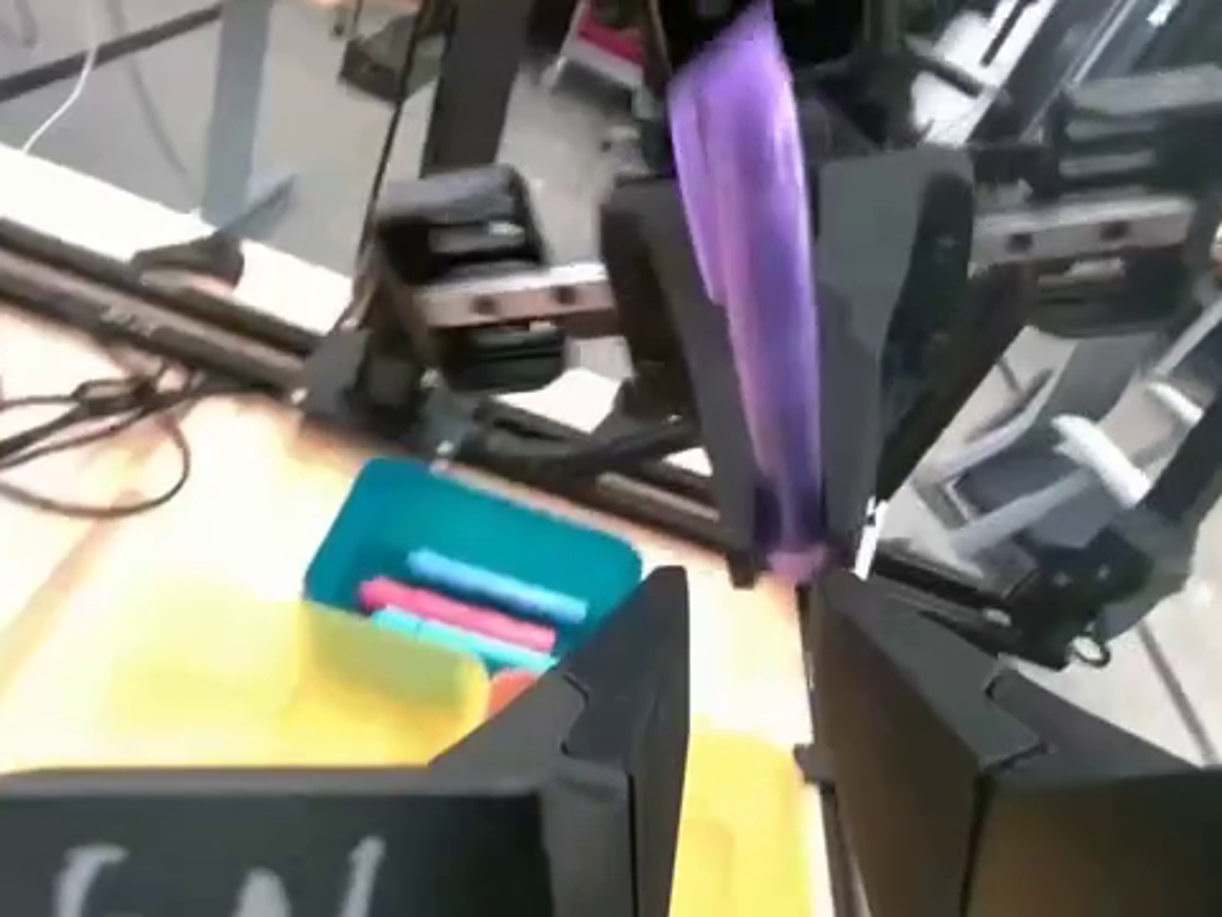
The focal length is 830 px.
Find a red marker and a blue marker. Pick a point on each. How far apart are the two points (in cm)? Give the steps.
Red marker: pixel (385, 594), depth ≈ 50.2 cm
Blue marker: pixel (436, 571), depth ≈ 52.9 cm
Offset across the image ≈ 2.6 cm
Depth offset = 52.9 - 50.2 = 2.7 cm
Total distance = sqrt(offset across the image^2 + depth offset^2) = sqrt(2.6^2 + 2.7^2) = 3.7 cm
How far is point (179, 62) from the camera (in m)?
2.62
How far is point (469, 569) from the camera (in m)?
0.54
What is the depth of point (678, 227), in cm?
16.3
